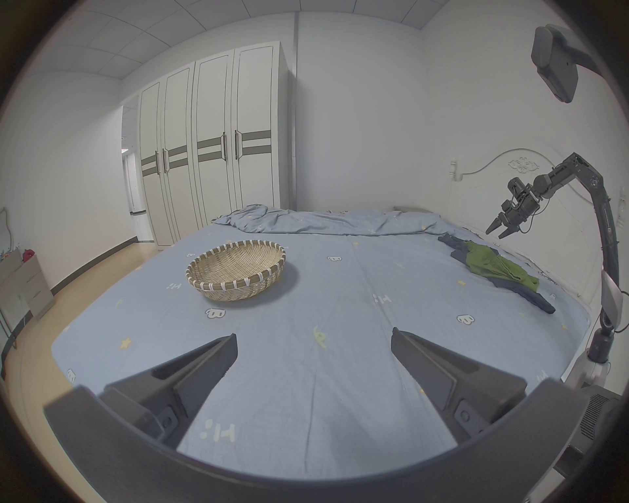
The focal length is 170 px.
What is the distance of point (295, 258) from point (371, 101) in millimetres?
1938

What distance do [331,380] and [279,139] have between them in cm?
152.9

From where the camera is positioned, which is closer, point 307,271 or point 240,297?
point 240,297

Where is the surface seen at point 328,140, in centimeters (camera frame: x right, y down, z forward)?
(15.4, -117.8, 159.6)

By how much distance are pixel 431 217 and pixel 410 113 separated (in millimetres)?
1399

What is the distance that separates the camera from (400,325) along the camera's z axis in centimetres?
33.0

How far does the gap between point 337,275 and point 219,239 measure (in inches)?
25.13

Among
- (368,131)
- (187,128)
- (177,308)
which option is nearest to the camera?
(177,308)

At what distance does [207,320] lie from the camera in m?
0.325

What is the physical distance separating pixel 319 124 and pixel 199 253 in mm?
1695

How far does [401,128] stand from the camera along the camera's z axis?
1.494 metres

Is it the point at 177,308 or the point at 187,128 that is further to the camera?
the point at 187,128

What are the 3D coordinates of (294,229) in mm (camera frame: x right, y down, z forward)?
(-106, -118, 883)

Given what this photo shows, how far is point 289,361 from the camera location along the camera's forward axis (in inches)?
10.19

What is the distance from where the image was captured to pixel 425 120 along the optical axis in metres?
1.421

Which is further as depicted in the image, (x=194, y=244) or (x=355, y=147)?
(x=355, y=147)

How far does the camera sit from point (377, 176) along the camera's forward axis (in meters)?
1.741

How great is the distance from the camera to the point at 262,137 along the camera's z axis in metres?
1.147

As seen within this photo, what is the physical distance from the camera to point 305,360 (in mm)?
263

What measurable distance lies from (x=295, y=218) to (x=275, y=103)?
0.971 metres

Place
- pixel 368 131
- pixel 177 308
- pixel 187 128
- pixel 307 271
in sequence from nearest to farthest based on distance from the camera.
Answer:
pixel 177 308 < pixel 307 271 < pixel 187 128 < pixel 368 131

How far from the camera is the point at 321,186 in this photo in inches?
70.87

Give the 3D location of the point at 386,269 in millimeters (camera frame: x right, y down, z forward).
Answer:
(247, 60, 551)
